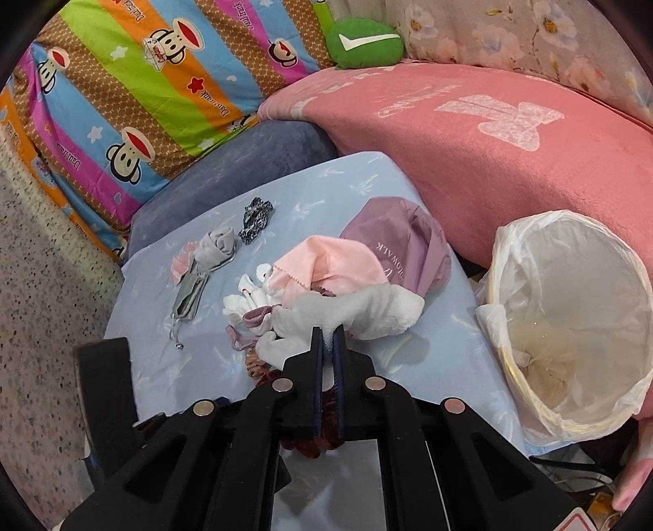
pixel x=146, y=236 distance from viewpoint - 0.59 m.
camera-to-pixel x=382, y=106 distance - 0.44 m.
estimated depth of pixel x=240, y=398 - 0.22 m.
